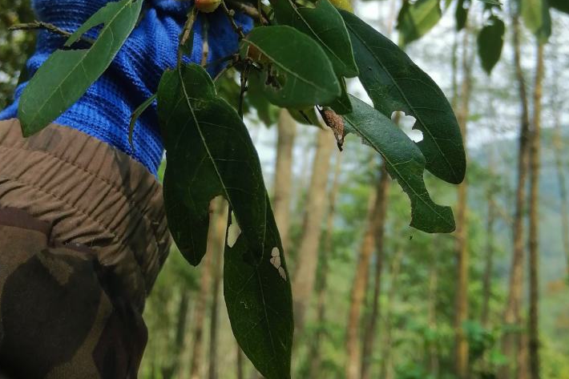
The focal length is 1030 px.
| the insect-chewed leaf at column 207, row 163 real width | 35 millimetres |
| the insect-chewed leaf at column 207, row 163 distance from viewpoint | 377 millimetres |
